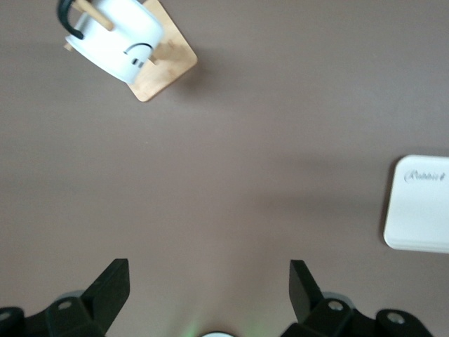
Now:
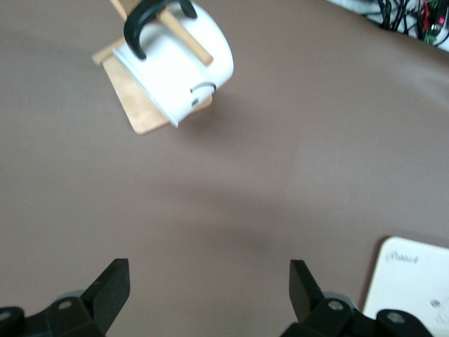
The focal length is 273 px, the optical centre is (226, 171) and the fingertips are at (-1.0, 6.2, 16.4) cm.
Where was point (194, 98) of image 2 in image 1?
[132, 58]
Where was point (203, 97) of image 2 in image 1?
[143, 56]
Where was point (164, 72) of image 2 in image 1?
[100, 44]
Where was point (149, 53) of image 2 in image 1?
[86, 33]
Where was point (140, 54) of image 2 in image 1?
[77, 35]
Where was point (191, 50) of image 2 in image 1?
[98, 22]
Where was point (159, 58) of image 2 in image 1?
[94, 34]
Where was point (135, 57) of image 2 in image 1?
[77, 38]
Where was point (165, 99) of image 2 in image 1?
[108, 64]
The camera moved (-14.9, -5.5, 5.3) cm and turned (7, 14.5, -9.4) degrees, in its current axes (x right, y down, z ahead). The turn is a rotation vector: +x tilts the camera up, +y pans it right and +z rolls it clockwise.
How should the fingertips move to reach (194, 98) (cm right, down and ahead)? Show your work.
Same point in image 1: (132, 58)
Lens distortion: small
Corrected for the turn = (132, 58) rotated by (-7, -14.5, 9.4) degrees = (72, 64)
Shift in x = 72 - 194 = -122 px
Pixels from centre = 72 - 226 = -154 px
Depth = (focal length · move right - pixels from centre · move ahead) / shift = (273 · (-14.9) - (-154) · 5.3) / (-122) = (-4067.7 - (-816.2)) / (-122) = -3251.5 / (-122) = 26.7 cm
Right of the camera = (x - centre x) · depth / focal length = (194 - 226) · 26.7 / 273 = -3.1 cm
Down from the camera = (y - centre y) · depth / focal length = (98 - 171) · 26.7 / 273 = -7.1 cm
From the fingertips = (right, down, depth) - fingertips = (-3.1, -7.1, 26.7) - (-1.0, 6.2, 16.4) = (-2.1, -13.3, 10.3) cm
Between the fingers? no
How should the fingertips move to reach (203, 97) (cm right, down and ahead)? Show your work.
Same point in image 1: (143, 56)
Lens distortion: small
Corrected for the turn = (143, 56) rotated by (-7, -14.5, 9.4) degrees = (86, 65)
Shift in x = 86 - 203 = -117 px
Pixels from centre = 86 - 226 = -140 px
Depth = (focal length · move right - pixels from centre · move ahead) / shift = (273 · (-14.9) - (-140) · 5.3) / (-117) = (-4067.7 - (-742)) / (-117) = -3325.7 / (-117) = 28.4 cm
Right of the camera = (x - centre x) · depth / focal length = (203 - 226) · 28.4 / 273 = -2.4 cm
Down from the camera = (y - centre y) · depth / focal length = (97 - 171) · 28.4 / 273 = -7.7 cm
From the fingertips = (right, down, depth) - fingertips = (-2.4, -7.7, 28.4) - (-1.0, 6.2, 16.4) = (-1.4, -13.9, 12.0) cm
Between the fingers? no
